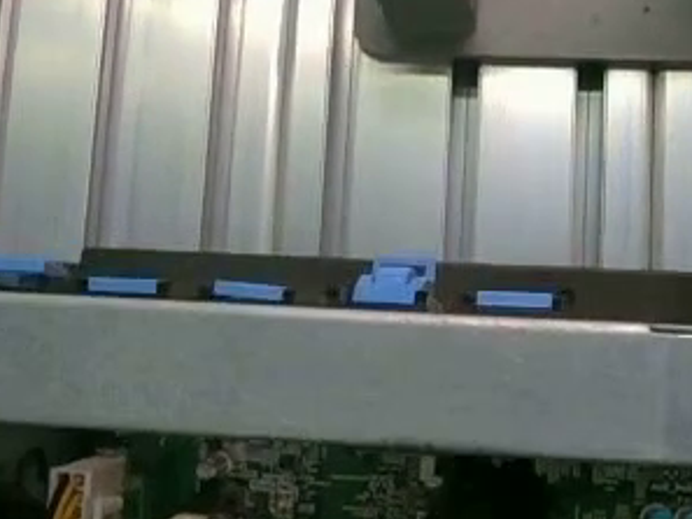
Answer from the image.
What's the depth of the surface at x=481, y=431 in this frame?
4.5 inches from the camera.
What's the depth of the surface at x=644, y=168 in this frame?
11.0 inches from the camera.
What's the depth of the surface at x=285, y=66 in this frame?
12.0 inches from the camera.
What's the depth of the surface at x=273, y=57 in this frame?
12.1 inches from the camera.
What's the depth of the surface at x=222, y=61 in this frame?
12.2 inches from the camera.
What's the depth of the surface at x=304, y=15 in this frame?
12.0 inches from the camera.
